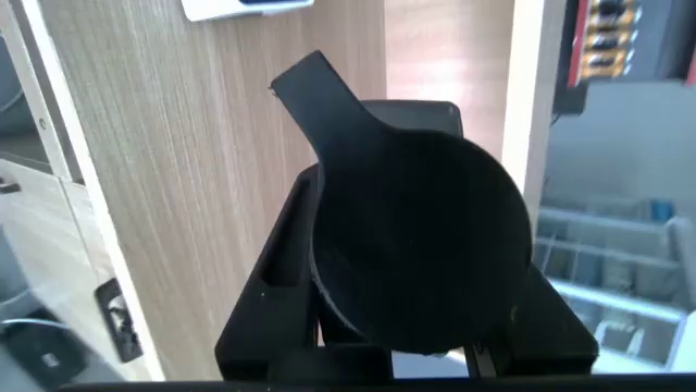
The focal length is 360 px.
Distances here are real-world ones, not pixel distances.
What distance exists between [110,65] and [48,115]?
0.12 meters

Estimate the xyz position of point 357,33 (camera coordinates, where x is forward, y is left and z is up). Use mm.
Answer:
(555, -17, 248)

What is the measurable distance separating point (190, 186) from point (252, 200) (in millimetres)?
85

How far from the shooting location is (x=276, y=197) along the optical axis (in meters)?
0.46

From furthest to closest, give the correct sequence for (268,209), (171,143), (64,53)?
(268,209) > (171,143) > (64,53)

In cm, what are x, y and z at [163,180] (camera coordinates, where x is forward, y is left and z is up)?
(33.2, 17.1, 1.1)

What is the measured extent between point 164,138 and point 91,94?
0.07 m

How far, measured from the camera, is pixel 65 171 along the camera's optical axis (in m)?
0.36

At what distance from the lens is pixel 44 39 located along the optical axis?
0.833 ft

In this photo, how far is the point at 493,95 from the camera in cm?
54.2

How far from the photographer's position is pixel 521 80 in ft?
1.25

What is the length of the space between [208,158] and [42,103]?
154 millimetres

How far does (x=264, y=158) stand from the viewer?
43.3cm

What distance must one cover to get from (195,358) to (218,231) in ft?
0.48

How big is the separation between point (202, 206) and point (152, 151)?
0.08 metres

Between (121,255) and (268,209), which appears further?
(268,209)

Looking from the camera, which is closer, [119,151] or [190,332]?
[119,151]

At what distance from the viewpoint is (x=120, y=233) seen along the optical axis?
0.31m

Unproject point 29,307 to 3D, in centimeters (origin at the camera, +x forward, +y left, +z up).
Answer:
(87.2, 78.5, -28.9)

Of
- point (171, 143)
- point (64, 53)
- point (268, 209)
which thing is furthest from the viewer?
point (268, 209)

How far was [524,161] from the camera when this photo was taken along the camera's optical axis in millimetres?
405

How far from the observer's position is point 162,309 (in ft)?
1.16

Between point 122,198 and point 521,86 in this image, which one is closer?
point 122,198
